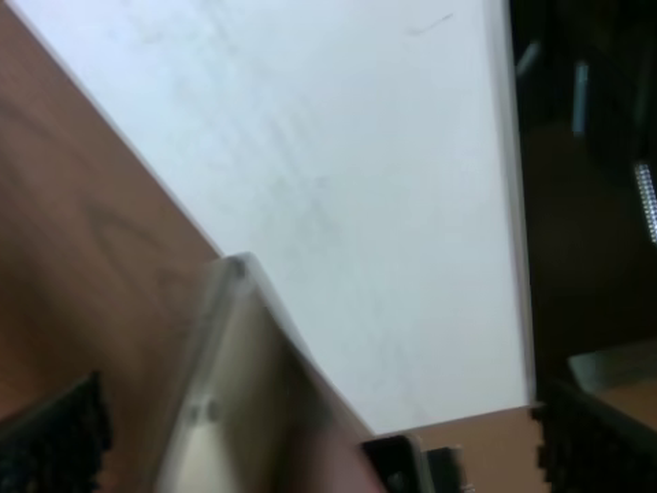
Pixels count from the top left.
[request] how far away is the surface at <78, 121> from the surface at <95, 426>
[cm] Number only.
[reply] 37.7
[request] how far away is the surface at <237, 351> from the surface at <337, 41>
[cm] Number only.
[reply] 35.4
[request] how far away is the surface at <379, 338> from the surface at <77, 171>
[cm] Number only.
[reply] 53.0
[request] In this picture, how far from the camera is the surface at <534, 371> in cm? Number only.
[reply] 88.0
